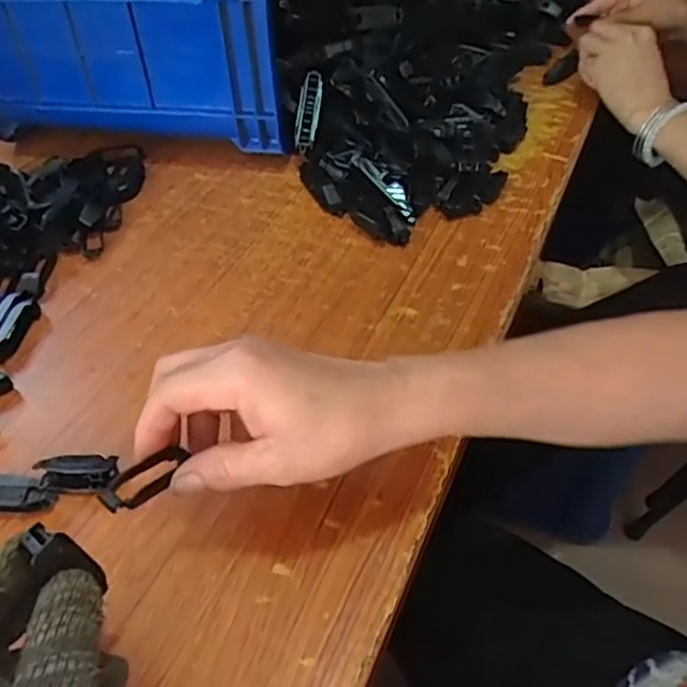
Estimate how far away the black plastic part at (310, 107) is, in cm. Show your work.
Opposite edges: (315, 70), (301, 154)
Actual span: about 8.1 cm
Span in the image = sqrt((315 - 301)^2 + (154 - 70)^2) = 85 px
Focal length: about 630 px
Depth = focal length * actual span / span in the image = 630 * 8.1 / 85 = 60.0 cm
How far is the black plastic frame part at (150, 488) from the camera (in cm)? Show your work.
Opposite edges: (102, 504), (190, 453)
Actual span: about 5.2 cm
Span in the image = sqrt((190 - 102)^2 + (504 - 453)^2) = 102 px
Depth = focal length * actual span / span in the image = 630 * 5.2 / 102 = 32.1 cm
